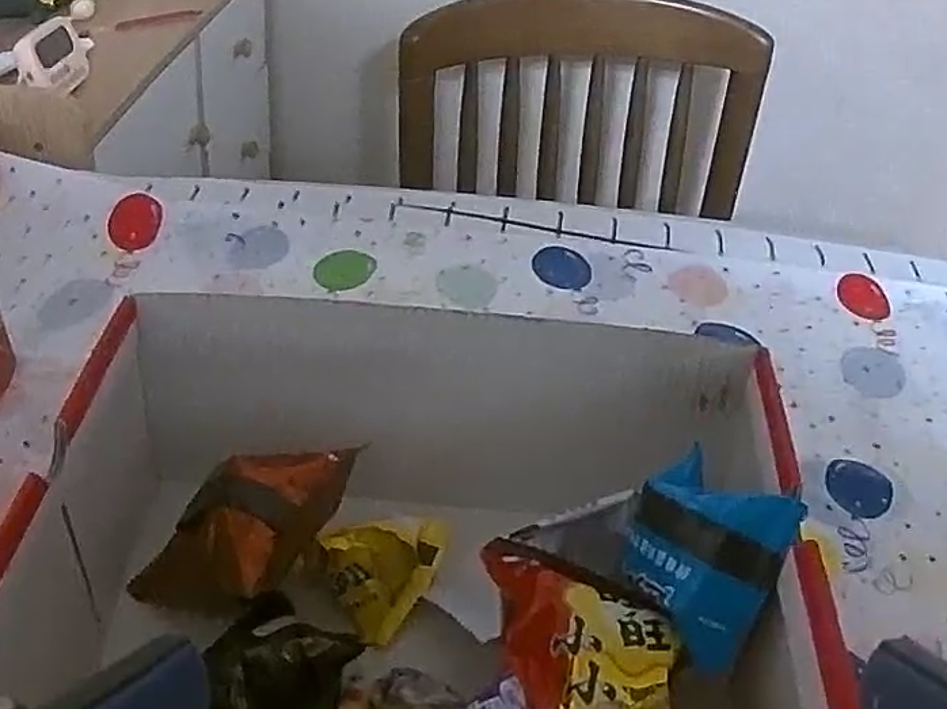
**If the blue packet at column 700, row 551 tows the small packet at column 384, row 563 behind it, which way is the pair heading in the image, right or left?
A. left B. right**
B. right

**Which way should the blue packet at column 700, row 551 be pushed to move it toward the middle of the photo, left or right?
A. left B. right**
A. left

